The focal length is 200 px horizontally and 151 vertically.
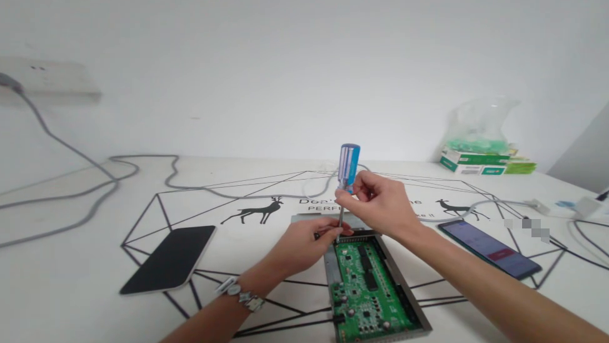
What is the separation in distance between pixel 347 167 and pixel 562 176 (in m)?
1.09

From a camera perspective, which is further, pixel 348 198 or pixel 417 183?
pixel 417 183

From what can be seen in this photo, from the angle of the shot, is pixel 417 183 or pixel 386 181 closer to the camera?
pixel 386 181

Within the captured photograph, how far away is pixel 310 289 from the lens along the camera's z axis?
0.27 m

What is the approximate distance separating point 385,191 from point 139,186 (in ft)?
2.18

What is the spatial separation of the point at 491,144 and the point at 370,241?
2.213 feet

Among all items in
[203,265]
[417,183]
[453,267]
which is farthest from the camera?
[417,183]

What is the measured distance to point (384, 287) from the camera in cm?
24.6

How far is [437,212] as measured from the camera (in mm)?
426

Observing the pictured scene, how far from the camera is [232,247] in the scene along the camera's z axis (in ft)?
1.19

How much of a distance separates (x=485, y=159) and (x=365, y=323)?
0.77 metres

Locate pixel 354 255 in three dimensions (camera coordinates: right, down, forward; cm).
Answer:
(8.1, 18.2, 30.9)

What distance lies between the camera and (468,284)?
16.6 cm

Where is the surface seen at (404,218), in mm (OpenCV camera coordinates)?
(114, 71, 213)

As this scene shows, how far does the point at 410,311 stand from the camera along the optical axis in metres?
0.20

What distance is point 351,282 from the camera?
261 mm

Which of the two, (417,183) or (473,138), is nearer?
(417,183)

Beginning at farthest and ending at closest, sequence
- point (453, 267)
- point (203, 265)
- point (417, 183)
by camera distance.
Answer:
1. point (417, 183)
2. point (203, 265)
3. point (453, 267)

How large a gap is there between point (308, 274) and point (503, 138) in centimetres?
84.0

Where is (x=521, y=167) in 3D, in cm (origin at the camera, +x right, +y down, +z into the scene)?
(81.0, -2.8, 62.3)

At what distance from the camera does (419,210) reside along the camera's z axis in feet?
1.45

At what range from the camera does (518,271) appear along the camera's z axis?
0.24 m

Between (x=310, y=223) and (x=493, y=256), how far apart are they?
12.78 inches
